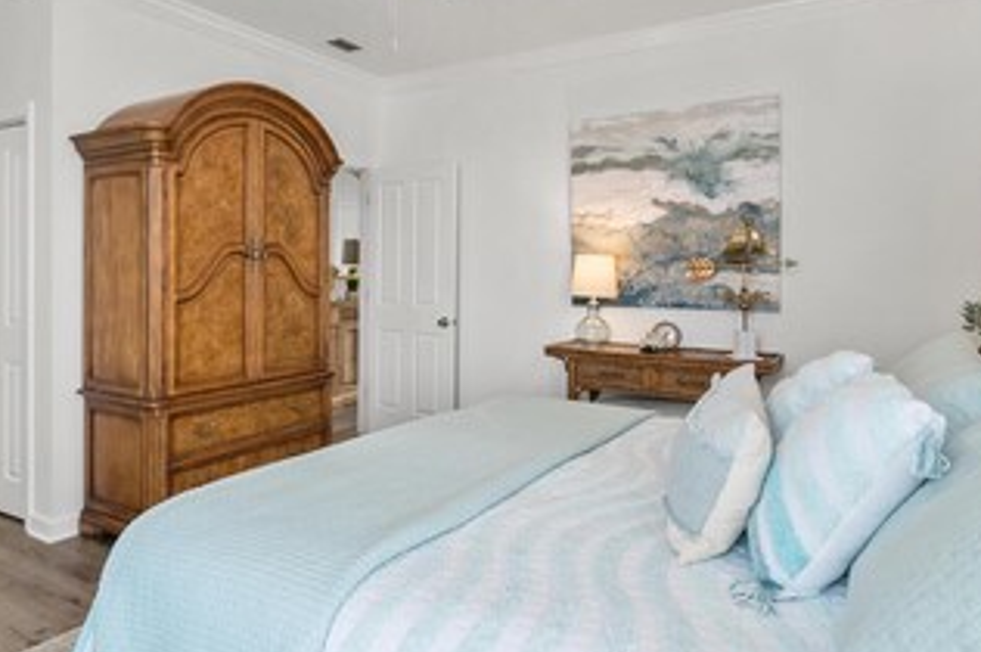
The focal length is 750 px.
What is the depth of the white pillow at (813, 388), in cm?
179.5
